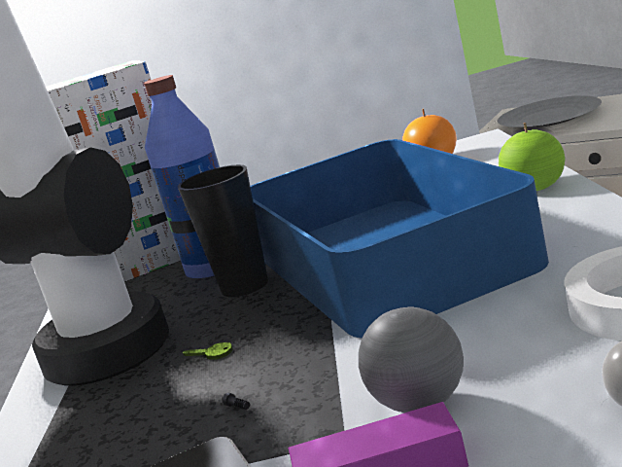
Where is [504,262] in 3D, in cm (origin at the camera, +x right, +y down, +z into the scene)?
(15.4, 2.3, 68.9)

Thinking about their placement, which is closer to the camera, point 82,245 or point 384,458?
point 384,458

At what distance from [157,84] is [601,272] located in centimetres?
45.6

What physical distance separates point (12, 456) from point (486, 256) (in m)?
0.392

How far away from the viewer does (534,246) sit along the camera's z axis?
696mm

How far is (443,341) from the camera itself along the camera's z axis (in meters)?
0.526

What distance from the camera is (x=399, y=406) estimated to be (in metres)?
0.531

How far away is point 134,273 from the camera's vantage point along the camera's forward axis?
948mm

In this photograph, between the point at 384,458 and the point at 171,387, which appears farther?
the point at 171,387

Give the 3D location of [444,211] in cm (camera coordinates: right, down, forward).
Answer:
(13.5, -2.2, 87.7)

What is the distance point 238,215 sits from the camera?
79.2 cm

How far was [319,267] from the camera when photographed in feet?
2.286

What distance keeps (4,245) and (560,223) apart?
489mm

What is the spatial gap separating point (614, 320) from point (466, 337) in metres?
0.107

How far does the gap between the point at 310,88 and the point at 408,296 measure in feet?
2.126

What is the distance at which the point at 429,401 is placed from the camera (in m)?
0.527

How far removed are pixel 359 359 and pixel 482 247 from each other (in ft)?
0.600

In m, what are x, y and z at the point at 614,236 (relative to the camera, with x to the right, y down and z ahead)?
(0.256, 0.003, 0.733)

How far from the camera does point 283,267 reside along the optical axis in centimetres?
81.7

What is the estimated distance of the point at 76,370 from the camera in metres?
0.711
